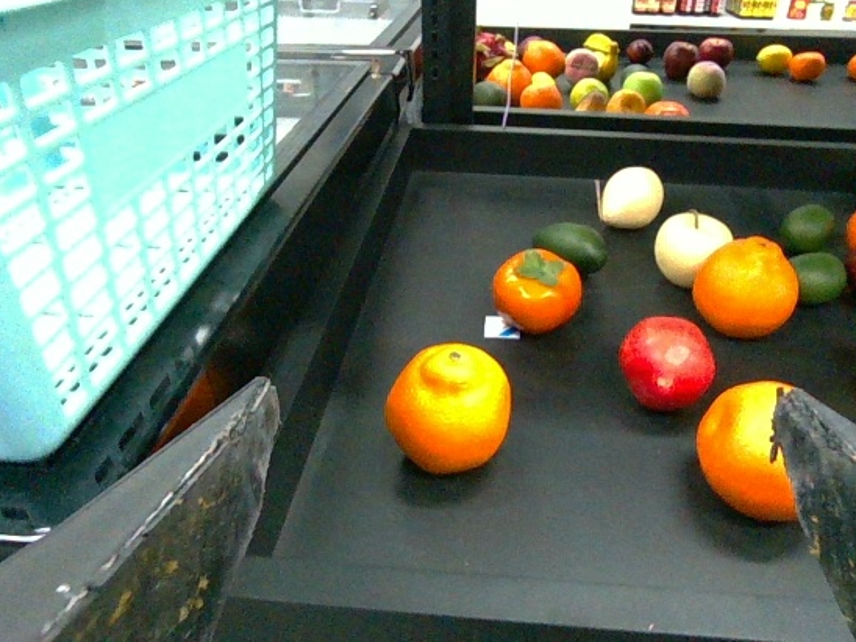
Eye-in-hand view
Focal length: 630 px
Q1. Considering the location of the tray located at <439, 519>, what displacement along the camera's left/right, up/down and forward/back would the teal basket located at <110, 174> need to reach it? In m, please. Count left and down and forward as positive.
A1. (-0.161, 0.231, 0.143)

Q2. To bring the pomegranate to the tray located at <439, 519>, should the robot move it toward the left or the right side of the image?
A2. left

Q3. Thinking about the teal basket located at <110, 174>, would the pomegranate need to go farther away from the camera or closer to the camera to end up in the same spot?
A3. closer

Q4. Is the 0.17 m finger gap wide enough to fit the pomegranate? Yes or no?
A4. Yes

